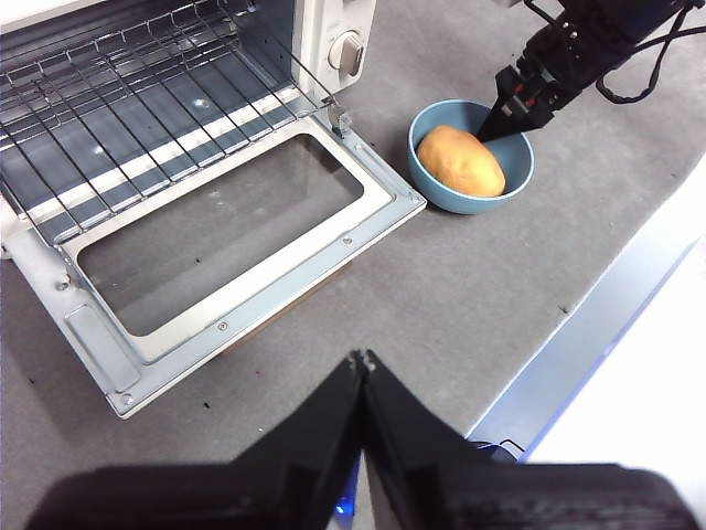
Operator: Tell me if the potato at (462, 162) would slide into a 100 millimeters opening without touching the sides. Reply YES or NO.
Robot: YES
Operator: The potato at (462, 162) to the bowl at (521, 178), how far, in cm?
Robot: 6 centimeters
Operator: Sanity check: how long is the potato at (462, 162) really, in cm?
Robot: 9 centimeters
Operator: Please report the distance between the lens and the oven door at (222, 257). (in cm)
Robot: 44 centimeters
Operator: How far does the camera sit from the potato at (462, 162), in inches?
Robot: 18 inches
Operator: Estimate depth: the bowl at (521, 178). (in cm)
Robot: 47 centimeters
